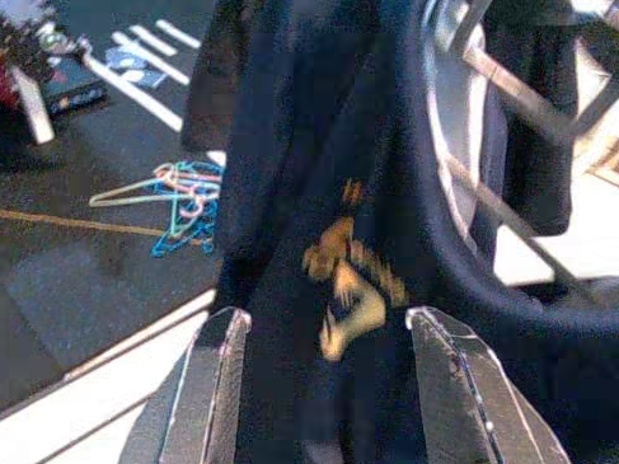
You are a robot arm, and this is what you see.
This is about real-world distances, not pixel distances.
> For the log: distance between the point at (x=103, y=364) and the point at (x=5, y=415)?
Approximately 0.186 m
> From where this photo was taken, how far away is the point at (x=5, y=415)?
Approximately 0.909 m
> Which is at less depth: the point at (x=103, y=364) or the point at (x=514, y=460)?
The point at (x=514, y=460)
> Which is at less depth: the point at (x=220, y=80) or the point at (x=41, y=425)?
The point at (x=220, y=80)
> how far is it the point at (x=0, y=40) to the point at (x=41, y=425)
Approximately 0.801 m
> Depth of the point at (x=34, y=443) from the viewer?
Approximately 0.878 m
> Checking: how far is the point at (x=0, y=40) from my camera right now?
Approximately 1.099 m
